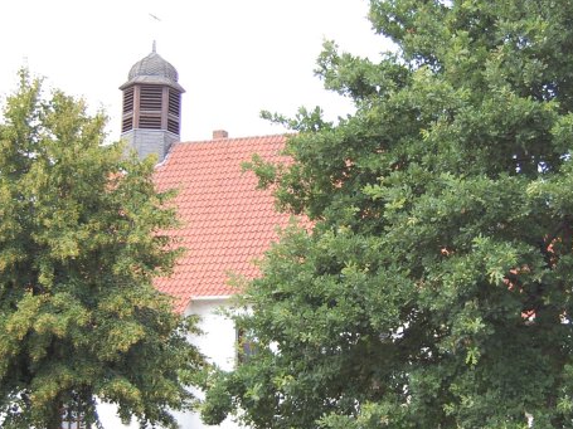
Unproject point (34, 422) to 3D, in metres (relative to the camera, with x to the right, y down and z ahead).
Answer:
(-5.40, 4.47, 23.36)

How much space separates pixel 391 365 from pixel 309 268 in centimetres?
153

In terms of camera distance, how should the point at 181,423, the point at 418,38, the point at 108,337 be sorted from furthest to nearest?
the point at 181,423
the point at 108,337
the point at 418,38

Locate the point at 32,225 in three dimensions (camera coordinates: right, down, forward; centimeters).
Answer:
(-555, 26, 2400)

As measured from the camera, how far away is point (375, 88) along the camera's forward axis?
14365 millimetres

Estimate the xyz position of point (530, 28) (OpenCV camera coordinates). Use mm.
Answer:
(2803, -2142, 12246)

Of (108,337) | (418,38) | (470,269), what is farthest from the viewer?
(108,337)

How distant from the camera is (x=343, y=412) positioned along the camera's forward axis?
1250 cm

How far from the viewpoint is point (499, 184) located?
11715 mm

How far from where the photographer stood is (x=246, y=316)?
525 inches

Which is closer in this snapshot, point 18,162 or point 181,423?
point 18,162

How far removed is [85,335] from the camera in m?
23.4

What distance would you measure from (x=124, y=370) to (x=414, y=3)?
12685 millimetres

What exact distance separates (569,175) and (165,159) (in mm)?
29296

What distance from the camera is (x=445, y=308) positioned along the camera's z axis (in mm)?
11435

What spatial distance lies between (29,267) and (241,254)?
411 inches

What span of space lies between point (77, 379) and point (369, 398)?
11.9 metres

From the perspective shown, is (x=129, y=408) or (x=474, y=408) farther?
(x=129, y=408)

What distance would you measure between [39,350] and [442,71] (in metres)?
12.5

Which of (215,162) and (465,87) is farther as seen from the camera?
(215,162)

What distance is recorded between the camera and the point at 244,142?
126 feet

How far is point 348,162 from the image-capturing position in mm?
14440

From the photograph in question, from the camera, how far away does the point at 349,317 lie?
39.3ft
